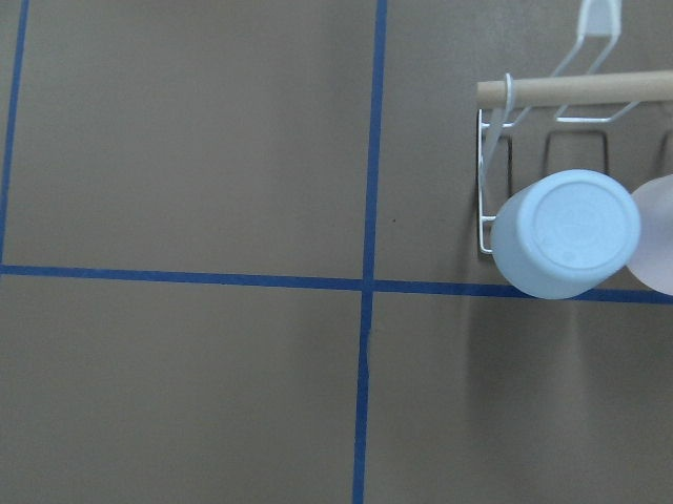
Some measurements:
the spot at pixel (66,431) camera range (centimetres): 47
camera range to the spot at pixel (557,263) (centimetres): 24
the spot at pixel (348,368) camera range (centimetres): 42
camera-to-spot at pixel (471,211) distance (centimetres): 41
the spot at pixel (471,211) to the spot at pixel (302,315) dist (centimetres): 17
